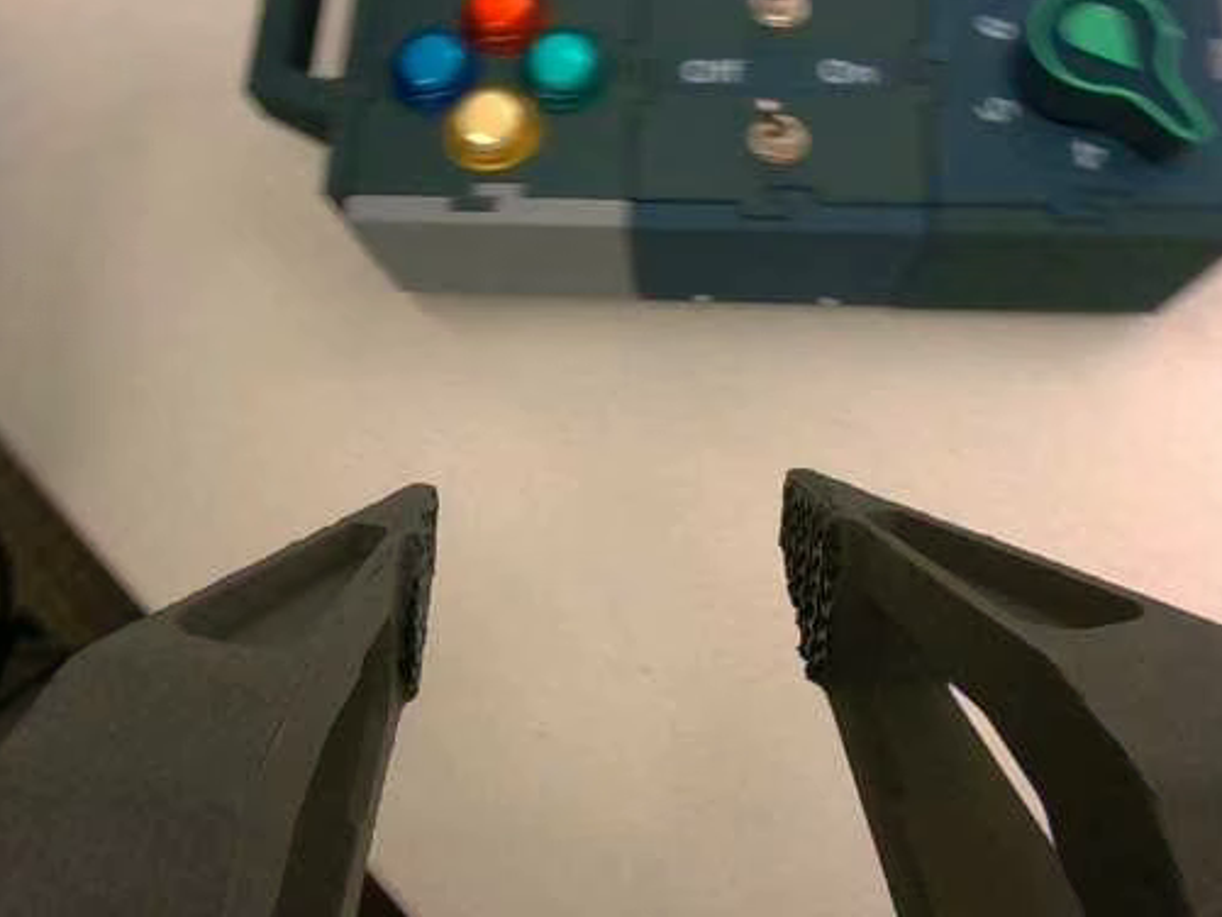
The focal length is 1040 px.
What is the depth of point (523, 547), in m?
0.405
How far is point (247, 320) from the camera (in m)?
0.449
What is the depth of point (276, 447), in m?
0.430
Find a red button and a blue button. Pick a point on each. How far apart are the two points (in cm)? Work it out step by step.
Red button: at (503, 8), depth: about 36.8 cm
Blue button: at (432, 62), depth: about 36.5 cm
Difference in the image plane: about 3.2 cm
Depth difference = 36.8 - 36.5 = 0.3 cm
Straight-line distance = sqrt(difference in the image plane^2 + depth difference^2) = sqrt(3.2^2 + 0.3^2) = 3.2 cm
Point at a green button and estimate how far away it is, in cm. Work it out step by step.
Pixel: (562, 64)
Opposite edges: (536, 41), (591, 96)
Apparent span = sqrt((591 - 536)^2 + (96 - 41)^2) = 78 px
Actual span: about 2.8 cm
Depth = focal length * actual span / apparent span = 1040 * 2.8 / 78 = 37.3 cm
